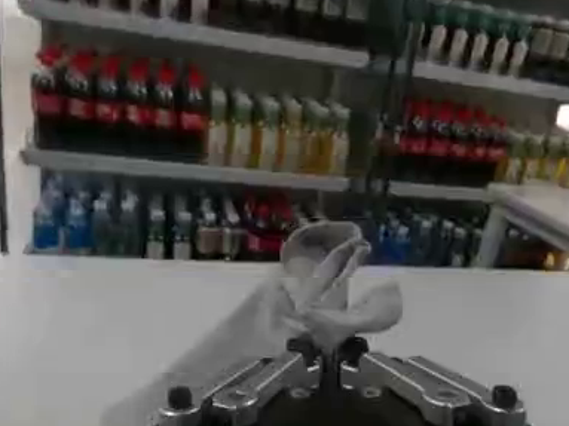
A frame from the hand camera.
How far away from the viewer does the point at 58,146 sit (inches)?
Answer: 50.1 inches.
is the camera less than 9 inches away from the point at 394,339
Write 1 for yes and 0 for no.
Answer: 0
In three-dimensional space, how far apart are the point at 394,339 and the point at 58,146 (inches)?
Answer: 41.9 inches.
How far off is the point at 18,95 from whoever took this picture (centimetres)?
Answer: 132.4 centimetres.
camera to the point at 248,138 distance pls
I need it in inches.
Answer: 53.9 inches.
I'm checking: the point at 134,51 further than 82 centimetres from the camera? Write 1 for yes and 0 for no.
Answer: 1
